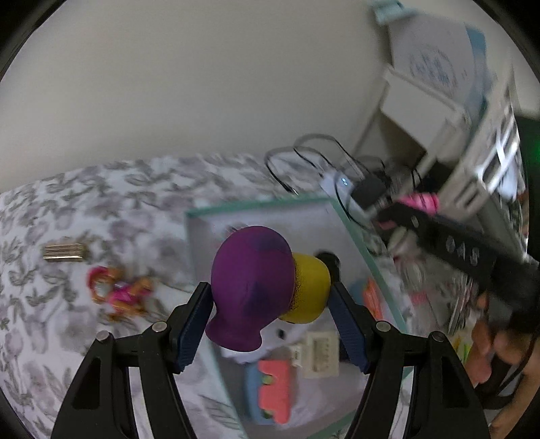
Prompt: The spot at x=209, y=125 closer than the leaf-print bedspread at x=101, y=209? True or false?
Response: false

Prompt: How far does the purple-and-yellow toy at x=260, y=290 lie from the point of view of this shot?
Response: 9.2 centimetres

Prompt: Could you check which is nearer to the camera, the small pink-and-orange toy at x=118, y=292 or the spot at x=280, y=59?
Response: the small pink-and-orange toy at x=118, y=292

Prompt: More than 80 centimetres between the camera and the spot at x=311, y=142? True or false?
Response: false

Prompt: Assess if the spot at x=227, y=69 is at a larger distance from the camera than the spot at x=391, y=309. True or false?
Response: true

